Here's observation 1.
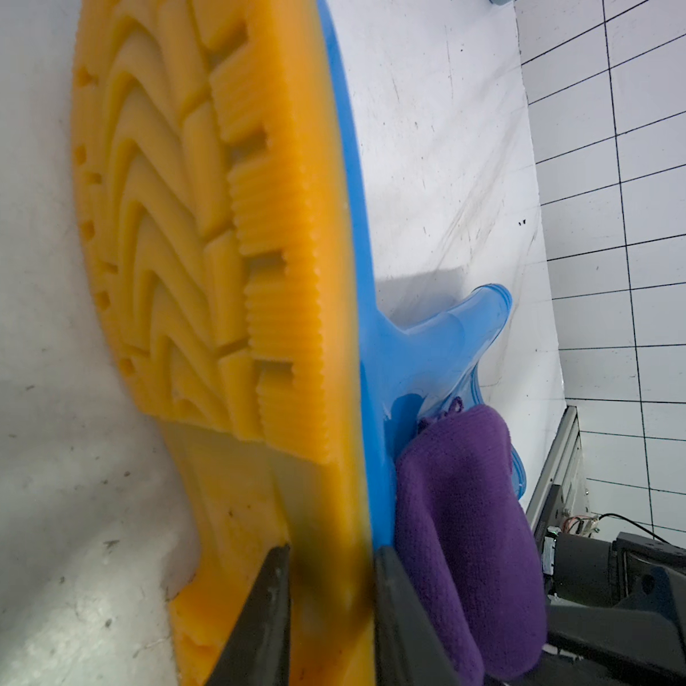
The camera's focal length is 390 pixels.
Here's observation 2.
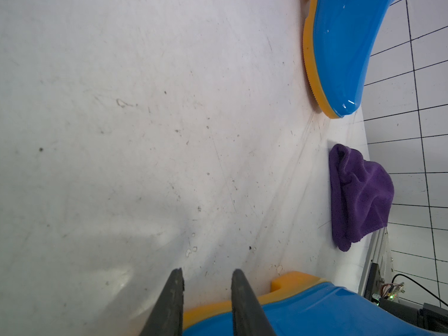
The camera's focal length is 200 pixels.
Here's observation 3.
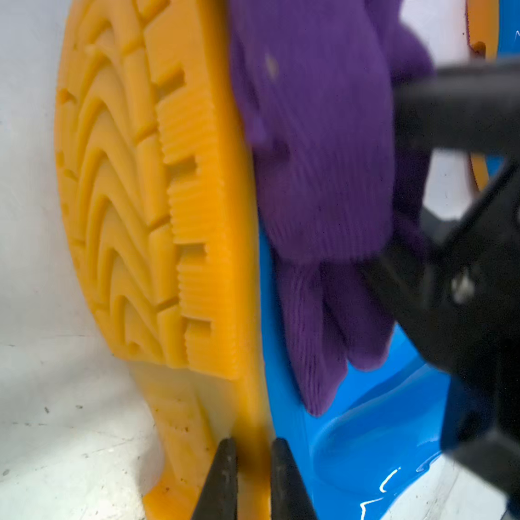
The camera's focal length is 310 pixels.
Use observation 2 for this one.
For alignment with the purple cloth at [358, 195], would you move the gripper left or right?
right
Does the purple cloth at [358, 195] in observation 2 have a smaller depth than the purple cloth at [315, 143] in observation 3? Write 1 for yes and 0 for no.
0
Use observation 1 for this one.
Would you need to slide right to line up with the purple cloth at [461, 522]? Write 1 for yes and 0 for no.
1
